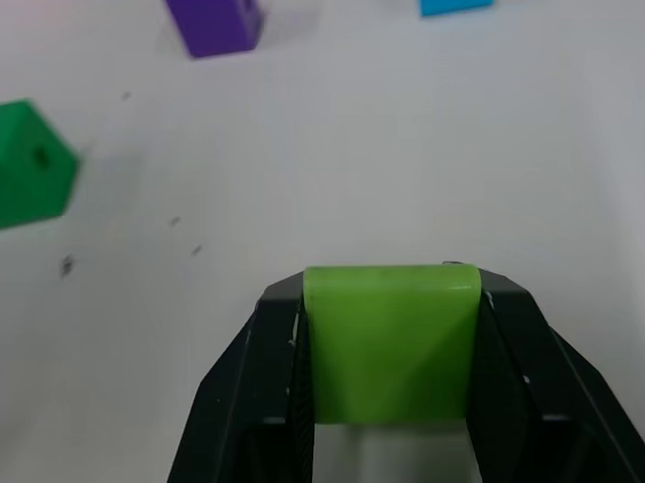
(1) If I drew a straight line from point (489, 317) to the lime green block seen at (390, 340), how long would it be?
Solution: 17 millimetres
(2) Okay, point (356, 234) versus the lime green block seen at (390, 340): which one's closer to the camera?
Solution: the lime green block seen at (390, 340)
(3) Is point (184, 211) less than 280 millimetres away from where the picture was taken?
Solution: yes
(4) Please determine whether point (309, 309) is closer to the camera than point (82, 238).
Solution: yes
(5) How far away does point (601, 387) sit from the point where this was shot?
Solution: 61 millimetres
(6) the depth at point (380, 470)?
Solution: 84 millimetres
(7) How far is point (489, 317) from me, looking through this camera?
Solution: 70 millimetres
